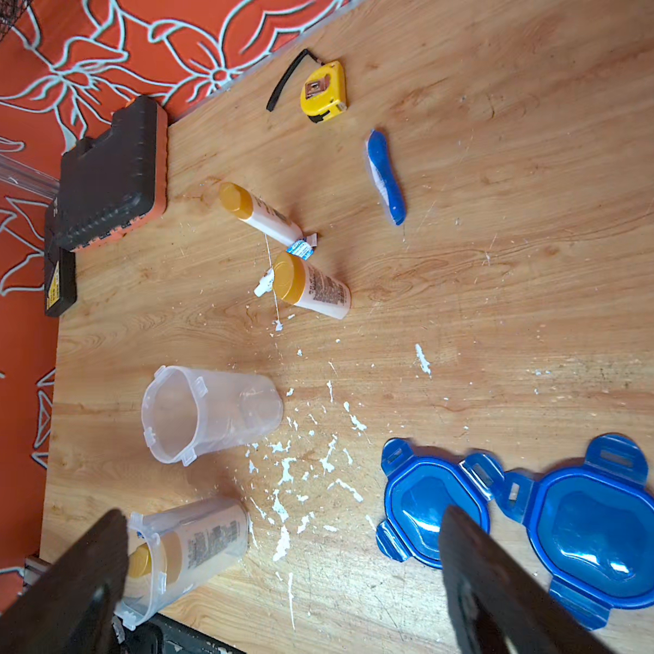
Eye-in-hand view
**Depth reading at the blue lid at (428, 484)?**
approx. 32.3 cm

**is the gripper right of the blue lid at (428, 484)**
no

